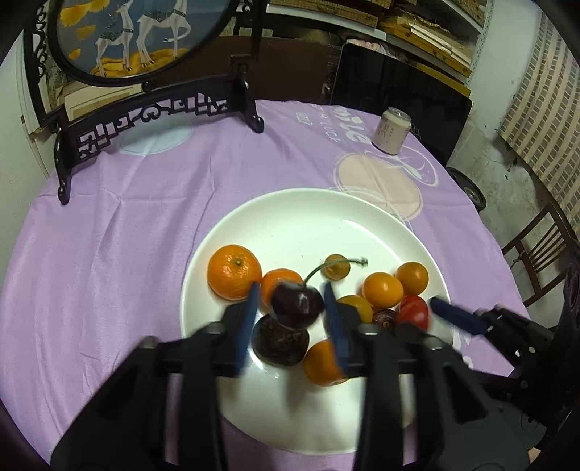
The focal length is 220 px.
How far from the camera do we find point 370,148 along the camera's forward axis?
0.41 metres

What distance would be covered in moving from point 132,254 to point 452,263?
405 mm

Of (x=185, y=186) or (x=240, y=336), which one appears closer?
(x=240, y=336)

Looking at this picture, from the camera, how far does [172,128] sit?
0.35 metres

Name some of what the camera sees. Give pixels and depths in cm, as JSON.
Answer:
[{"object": "dark round fruit", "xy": [281, 342], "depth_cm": 14.2}, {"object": "white plate", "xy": [290, 225], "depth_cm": 23.4}]

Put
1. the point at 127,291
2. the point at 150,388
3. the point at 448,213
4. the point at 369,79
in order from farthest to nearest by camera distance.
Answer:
the point at 369,79, the point at 448,213, the point at 127,291, the point at 150,388

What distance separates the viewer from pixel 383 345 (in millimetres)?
65

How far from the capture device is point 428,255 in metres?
0.22

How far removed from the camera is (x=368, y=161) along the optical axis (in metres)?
0.37

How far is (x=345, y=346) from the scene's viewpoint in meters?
0.07

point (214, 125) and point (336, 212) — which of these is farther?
point (214, 125)

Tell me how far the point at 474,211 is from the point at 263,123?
0.45 metres

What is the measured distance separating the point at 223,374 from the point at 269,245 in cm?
16.2

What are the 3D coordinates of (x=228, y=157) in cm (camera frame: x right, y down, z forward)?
(-9.3, -10.9, 31.3)

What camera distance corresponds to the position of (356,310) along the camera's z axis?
92mm

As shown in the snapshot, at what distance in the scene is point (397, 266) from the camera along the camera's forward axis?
22.8cm

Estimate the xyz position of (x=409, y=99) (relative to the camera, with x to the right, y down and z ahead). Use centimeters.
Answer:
(64.2, -70.6, 92.2)

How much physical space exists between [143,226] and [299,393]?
0.23 metres
